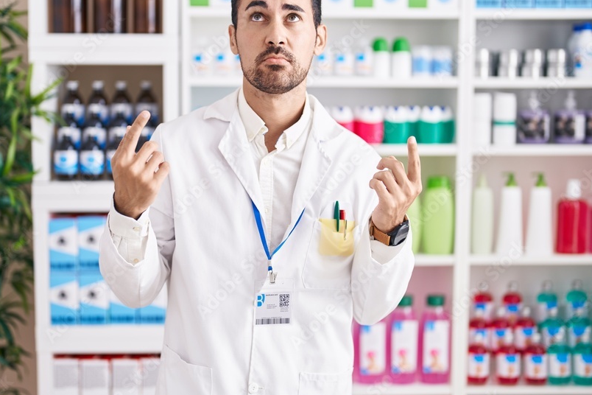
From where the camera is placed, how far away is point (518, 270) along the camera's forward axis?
330 centimetres

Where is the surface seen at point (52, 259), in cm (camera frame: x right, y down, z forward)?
(-93, 24, 272)

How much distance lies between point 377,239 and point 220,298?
1.25 ft

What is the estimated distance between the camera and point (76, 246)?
108 inches

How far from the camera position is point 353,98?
318 cm

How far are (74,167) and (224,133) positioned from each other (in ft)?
3.88

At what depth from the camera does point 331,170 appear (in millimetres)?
1710

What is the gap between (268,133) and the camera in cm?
174

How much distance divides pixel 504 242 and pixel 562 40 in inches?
37.6

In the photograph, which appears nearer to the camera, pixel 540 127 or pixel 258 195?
pixel 258 195

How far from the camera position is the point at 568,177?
10.8 ft

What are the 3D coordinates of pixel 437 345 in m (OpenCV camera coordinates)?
(0.58, 0.61, 2.99)

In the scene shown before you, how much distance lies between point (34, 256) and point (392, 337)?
4.82 ft

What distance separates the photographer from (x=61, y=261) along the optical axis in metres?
2.72

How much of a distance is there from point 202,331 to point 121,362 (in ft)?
4.18

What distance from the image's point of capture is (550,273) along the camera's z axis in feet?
10.9

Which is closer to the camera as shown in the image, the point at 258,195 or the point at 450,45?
the point at 258,195

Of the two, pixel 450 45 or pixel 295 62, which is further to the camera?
pixel 450 45

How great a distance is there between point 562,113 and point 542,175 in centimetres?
27

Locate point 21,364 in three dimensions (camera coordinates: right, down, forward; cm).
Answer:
(-117, 71, 306)

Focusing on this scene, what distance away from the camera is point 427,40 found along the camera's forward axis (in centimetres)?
319
